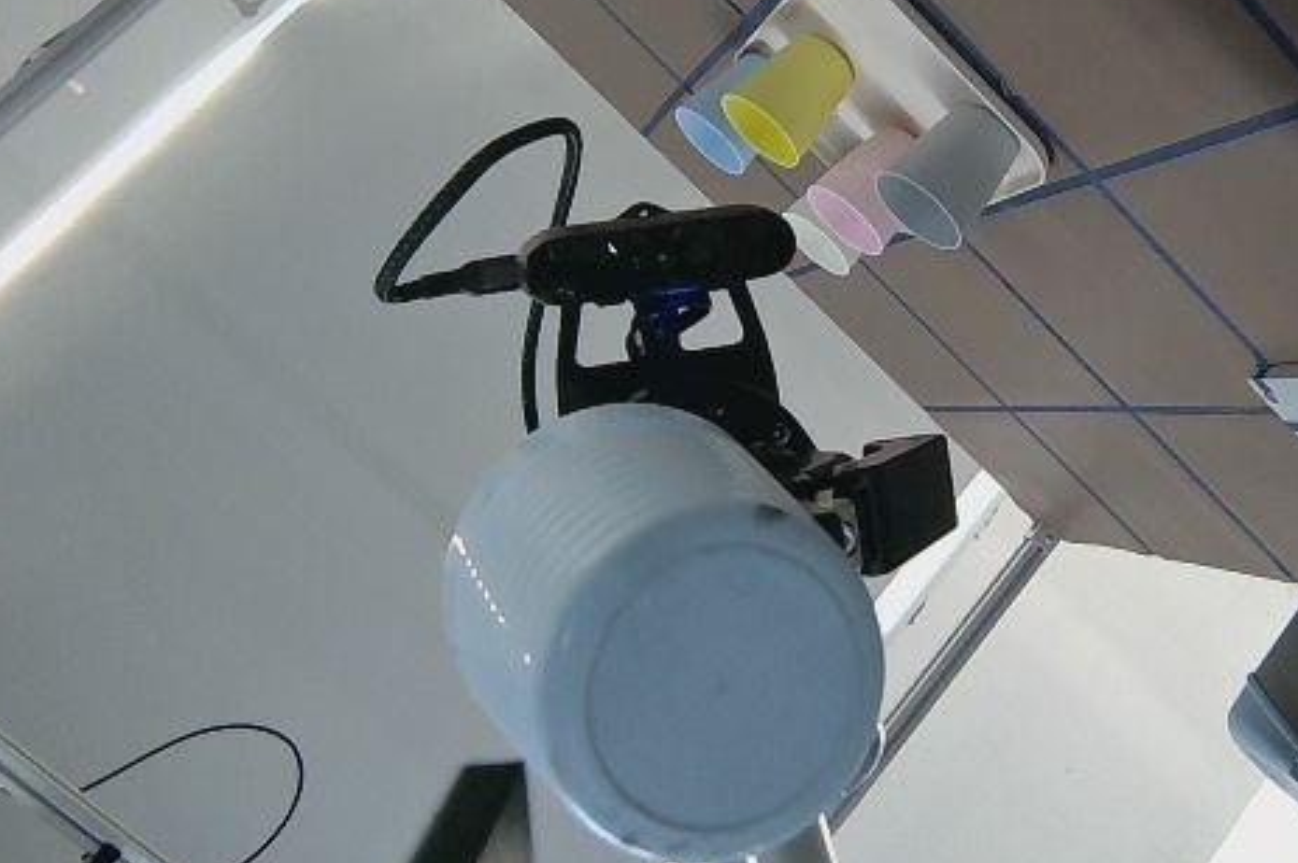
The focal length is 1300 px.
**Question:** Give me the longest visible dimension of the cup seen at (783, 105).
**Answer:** ~10.2 cm

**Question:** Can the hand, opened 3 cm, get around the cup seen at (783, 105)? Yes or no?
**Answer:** no

